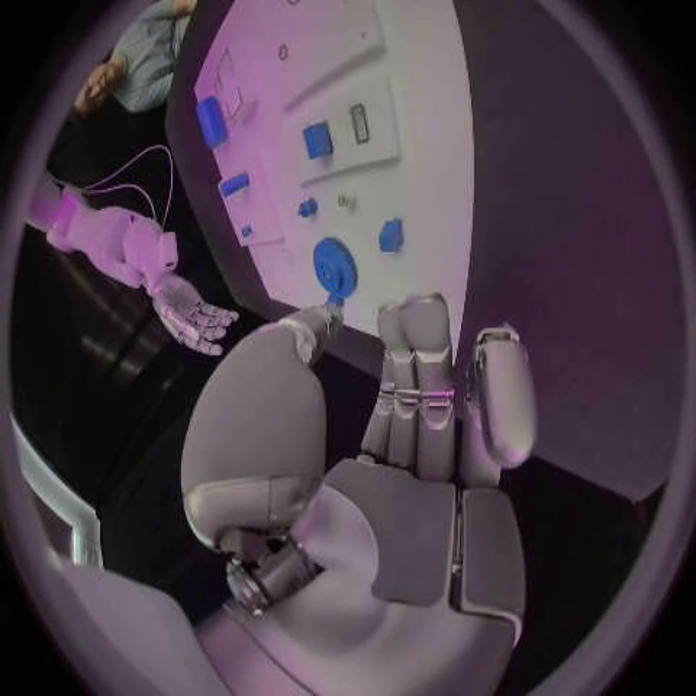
Q: Looking at this photo, is the spot at pixel (377, 235) or the spot at pixel (482, 270) farther from where the picture was taken?
A: the spot at pixel (377, 235)
Q: Given 7.2 centimeters, is the spot at pixel (511, 290) nearer the camera than that? Yes or no?
A: no
Q: How far is the spot at pixel (519, 324) from where the picture was taken?
A: 12.9 centimeters
